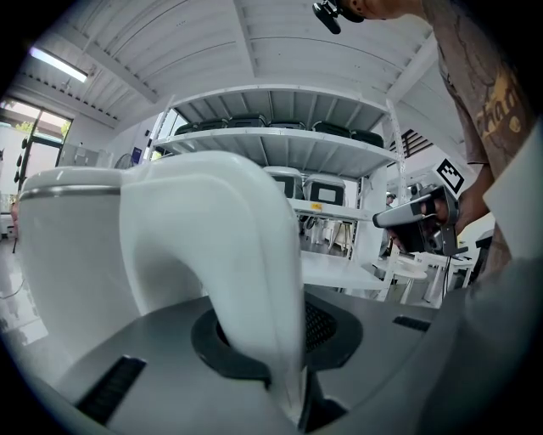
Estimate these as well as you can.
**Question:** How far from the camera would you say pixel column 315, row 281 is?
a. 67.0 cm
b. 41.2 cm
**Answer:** a

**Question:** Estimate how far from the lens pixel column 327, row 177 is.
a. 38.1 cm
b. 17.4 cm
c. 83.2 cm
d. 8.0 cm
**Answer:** c

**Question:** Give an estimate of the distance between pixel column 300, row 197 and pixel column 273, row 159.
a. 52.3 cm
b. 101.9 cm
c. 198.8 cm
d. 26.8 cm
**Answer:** a

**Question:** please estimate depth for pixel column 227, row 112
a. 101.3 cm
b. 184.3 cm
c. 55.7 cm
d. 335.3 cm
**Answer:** a

